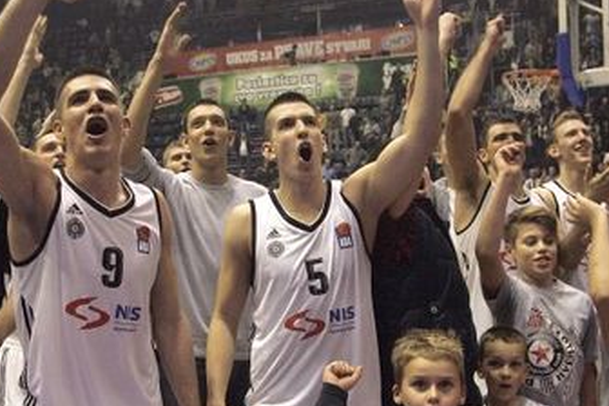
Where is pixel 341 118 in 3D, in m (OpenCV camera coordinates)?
(0.71, -1.62, 19.33)

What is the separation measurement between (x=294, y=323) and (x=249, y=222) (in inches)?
16.0

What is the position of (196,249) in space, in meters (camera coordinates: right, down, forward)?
(-0.53, 0.23, 4.86)

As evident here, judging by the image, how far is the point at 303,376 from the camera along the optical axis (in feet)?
11.1

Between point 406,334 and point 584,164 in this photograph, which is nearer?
point 406,334

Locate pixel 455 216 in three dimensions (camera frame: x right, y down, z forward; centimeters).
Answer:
(68, 6, 451)

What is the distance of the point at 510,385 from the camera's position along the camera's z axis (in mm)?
3552

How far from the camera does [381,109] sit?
19.3 meters

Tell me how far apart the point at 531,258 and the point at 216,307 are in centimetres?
135

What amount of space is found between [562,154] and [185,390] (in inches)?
116

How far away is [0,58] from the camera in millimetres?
2657

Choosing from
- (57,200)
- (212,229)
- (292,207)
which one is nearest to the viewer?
(57,200)

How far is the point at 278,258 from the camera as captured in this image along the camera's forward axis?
3.46m

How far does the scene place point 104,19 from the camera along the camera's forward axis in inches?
1074

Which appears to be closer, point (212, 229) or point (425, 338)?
point (425, 338)

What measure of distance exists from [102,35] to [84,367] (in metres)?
24.7

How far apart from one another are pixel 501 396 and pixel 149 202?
1455 millimetres

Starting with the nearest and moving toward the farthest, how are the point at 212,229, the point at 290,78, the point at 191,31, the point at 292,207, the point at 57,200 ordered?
the point at 57,200
the point at 292,207
the point at 212,229
the point at 290,78
the point at 191,31

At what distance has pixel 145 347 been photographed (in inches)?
121

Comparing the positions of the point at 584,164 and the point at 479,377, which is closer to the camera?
the point at 479,377

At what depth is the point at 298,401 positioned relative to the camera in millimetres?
3344

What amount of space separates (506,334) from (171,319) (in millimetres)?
1239

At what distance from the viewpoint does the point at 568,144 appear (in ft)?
17.7
